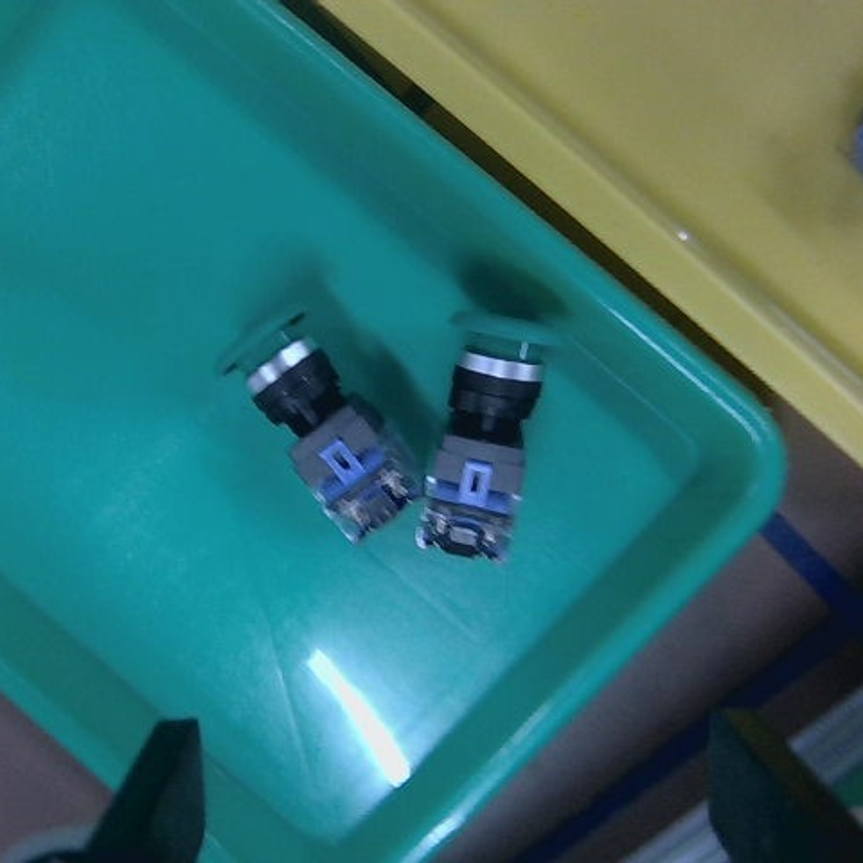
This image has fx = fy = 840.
How far is the fingertip position from the shallow green plastic tray at 67,196?
Estimated at 24.1 centimetres.
How far must I translate sideways so my jaws align with the shallow yellow plastic tray at 685,124?
Probably 8.7 centimetres right.
From where this photo was taken, how far away is the shallow yellow plastic tray at 685,124?
I'd say 27.9 centimetres.
To aim straight at the shallow yellow plastic tray at 685,124, how far up or down in the gripper's frame should the gripper travel?
Looks like 14.6 centimetres up.
